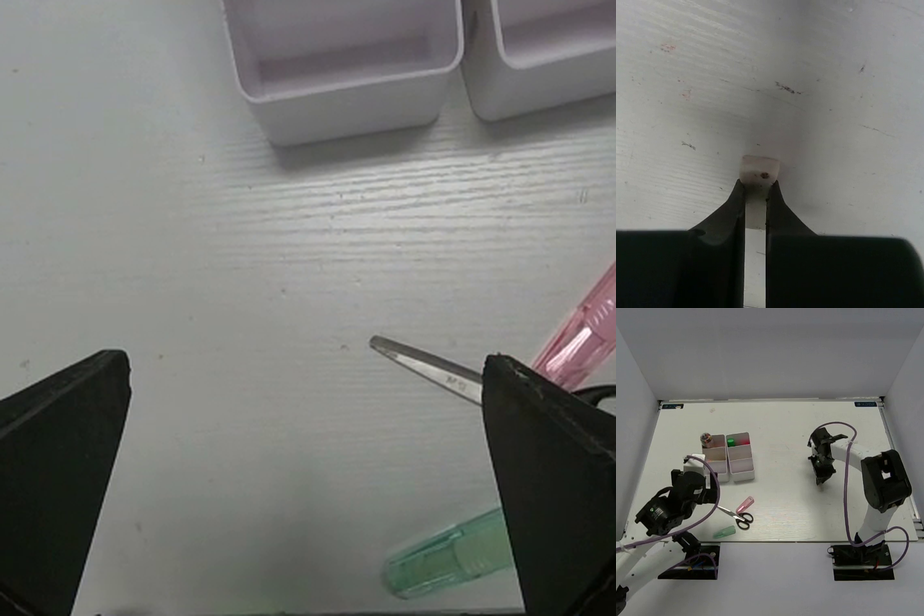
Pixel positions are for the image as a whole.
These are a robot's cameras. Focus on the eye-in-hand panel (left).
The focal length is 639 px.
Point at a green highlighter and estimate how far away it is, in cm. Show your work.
Pixel: (443, 558)
Endpoints: (438, 533), (455, 584)
Size in the image = sqrt((455 - 438)**2 + (584 - 533)**2) = 54 px
Actual size ~ 2.5 cm
Depth = focal length * actual size / size in the image = 639 * 2.5 / 54 = 29.6 cm
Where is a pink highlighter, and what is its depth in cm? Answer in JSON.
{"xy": [605, 315], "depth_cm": 30.5}
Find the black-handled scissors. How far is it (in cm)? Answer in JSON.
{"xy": [443, 369], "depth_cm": 32.1}
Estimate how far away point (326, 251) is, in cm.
33.0
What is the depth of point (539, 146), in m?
0.324
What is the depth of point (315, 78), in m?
0.332
